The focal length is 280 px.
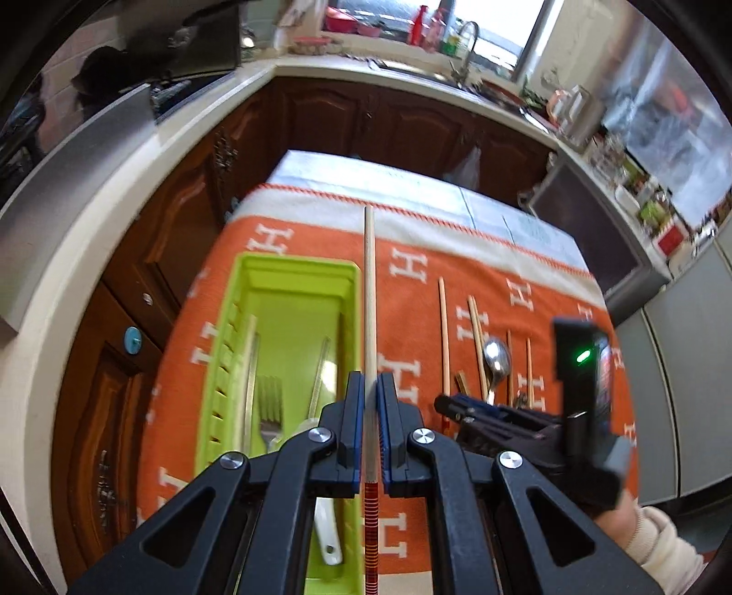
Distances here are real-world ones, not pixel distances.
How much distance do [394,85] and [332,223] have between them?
2.271ft

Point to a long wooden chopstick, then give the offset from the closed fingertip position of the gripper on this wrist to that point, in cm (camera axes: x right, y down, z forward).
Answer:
(369, 293), offset (0.3, -4.4, 1.4)

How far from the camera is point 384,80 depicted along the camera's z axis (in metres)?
0.67

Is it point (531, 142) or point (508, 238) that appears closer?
point (508, 238)

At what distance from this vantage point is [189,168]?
0.37m

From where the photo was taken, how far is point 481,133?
0.81 metres

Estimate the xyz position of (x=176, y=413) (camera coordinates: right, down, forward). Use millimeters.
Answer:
(-171, 93, 202)

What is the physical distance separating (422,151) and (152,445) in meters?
1.09

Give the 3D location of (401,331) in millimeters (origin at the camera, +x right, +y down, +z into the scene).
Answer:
(39, 22, 296)

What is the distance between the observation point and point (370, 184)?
43.8cm

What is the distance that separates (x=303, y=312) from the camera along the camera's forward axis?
0.923 feet

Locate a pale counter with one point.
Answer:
(137, 151)

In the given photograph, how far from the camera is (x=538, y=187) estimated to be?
0.94 m

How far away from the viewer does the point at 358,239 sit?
0.35 meters

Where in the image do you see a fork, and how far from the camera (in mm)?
[270,403], 228 mm

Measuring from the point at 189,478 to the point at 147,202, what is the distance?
336mm

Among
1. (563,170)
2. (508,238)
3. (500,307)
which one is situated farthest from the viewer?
(563,170)

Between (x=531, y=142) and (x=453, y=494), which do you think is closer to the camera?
(x=453, y=494)

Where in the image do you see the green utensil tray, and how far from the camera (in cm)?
[228, 330], 22.6 cm

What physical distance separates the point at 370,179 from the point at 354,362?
1.152 ft

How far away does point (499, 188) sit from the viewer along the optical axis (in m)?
1.01
